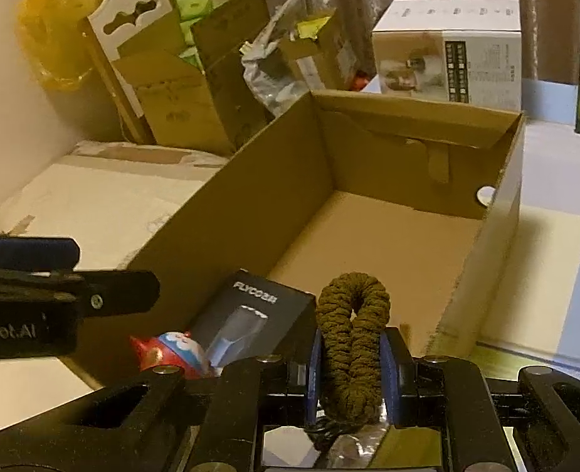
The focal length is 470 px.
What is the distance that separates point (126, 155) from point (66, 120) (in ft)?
1.203

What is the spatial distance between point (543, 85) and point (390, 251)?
0.379 meters

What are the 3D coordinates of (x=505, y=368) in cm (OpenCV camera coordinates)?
(16.0, 10.2, 31.8)

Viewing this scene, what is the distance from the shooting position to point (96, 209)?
1199 millimetres

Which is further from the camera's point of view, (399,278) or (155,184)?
(155,184)

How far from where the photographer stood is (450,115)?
0.366 meters

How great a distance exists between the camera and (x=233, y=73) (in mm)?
1184

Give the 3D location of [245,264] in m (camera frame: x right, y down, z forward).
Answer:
(-0.040, 0.026, 0.420)

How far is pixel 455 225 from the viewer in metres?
0.435

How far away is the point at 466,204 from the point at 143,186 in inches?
38.21

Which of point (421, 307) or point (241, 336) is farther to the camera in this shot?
point (421, 307)

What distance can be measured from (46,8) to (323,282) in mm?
1286

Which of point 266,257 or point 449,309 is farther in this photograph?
point 266,257

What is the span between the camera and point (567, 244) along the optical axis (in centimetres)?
38.0

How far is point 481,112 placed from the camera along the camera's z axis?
1.138 feet

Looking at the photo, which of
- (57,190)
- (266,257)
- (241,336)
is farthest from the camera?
(57,190)

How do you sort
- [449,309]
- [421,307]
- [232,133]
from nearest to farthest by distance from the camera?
[449,309], [421,307], [232,133]

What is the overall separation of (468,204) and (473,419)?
387 mm

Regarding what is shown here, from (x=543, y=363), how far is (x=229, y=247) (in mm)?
274

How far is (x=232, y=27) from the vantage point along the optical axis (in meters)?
1.158

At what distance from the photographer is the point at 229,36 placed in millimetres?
1147

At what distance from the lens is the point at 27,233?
1214 millimetres

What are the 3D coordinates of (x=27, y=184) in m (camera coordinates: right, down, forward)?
(-0.923, -0.172, 1.444)
